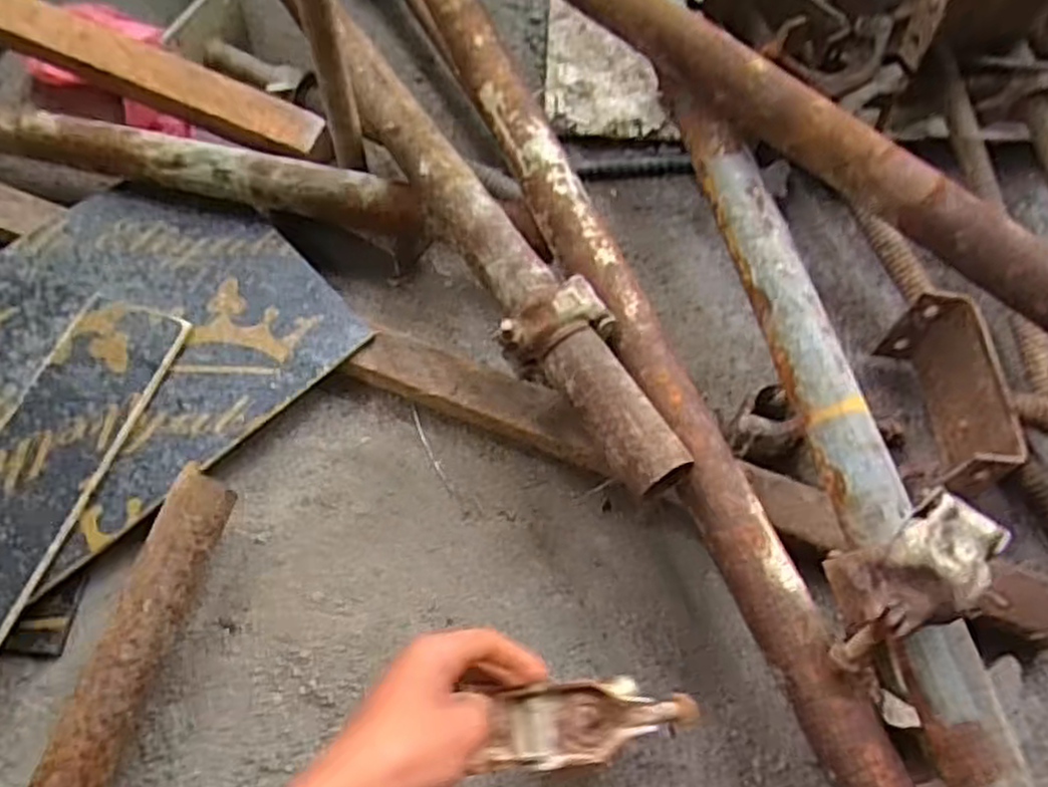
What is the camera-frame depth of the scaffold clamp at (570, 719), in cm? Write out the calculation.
Edge pixels: (491, 729), (699, 715)
Actual size across the view ~ 13.1 cm
Size in pixels = sqrt((699 - 491)**2 + (729 - 715)**2) = 208 px
Focal length ~ 780 px
Depth = focal length * actual size / size in pixels = 780 * 13.1 / 208 = 49.1 cm
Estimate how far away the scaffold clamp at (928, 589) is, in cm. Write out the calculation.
Edge pixels: (829, 650), (1010, 537)
Actual size across the view ~ 13.2 cm
Size in pixels = sqrt((1010 - 829)**2 + (650 - 537)**2) = 213 px
Depth = focal length * actual size / size in pixels = 780 * 13.2 / 213 = 48.3 cm
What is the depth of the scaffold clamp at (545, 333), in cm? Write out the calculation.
Edge pixels: (509, 363), (598, 296)
Actual size across the view ~ 8.5 cm
Size in pixels = sqrt((598 - 509)**2 + (363 - 296)**2) = 111 px
Depth = focal length * actual size / size in pixels = 780 * 8.5 / 111 = 59.7 cm
